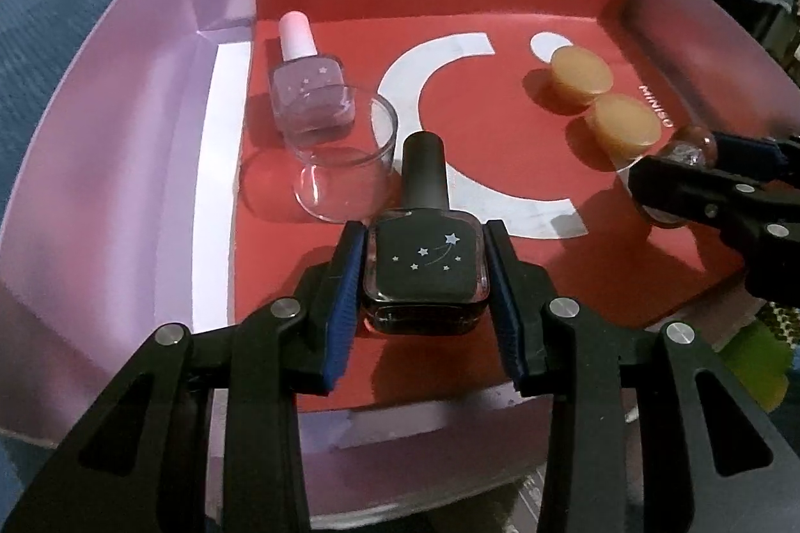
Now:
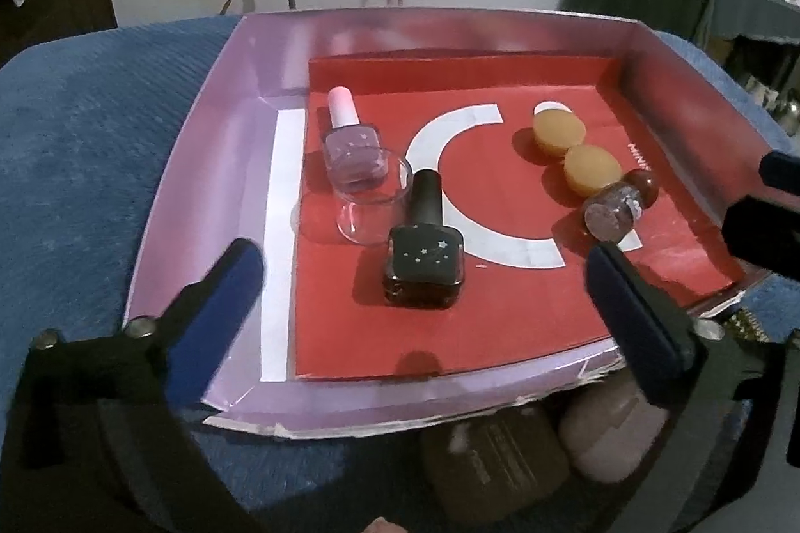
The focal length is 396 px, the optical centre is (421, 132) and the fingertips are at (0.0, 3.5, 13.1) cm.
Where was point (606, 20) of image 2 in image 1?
out of view
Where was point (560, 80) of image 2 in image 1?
[558, 9]
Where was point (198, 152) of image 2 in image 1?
[118, 101]
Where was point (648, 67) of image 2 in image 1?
[655, 1]
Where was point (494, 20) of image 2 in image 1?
out of view
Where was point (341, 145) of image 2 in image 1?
[294, 83]
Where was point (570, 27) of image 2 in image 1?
out of view
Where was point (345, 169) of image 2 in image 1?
[299, 114]
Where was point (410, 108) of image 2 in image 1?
[381, 37]
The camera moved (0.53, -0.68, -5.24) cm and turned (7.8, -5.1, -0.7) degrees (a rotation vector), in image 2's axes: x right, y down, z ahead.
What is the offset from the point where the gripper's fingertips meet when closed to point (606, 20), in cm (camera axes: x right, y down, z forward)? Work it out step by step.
Match in image 1: out of view, so can't triangulate
Estimated depth ≈ 29.0 cm
Right of the camera ≈ 15.2 cm
Down from the camera ≈ -9.2 cm
From the fingertips = (right, down, depth) - fingertips = (15.2, -9.2, 29.0) - (0.0, 3.5, 13.1) = (15.2, -12.7, 15.9) cm
Between the fingers? no
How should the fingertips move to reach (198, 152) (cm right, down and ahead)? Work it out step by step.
Match in image 1: (118, 101)
Lens distortion: too large to triangulate
Estimated depth ≈ 15.9 cm
Right of the camera ≈ -10.1 cm
Down from the camera ≈ 0.9 cm
From the fingertips = (right, down, depth) - fingertips = (-10.1, 0.9, 15.9) - (0.0, 3.5, 13.1) = (-10.1, -2.6, 2.8) cm
Between the fingers? no
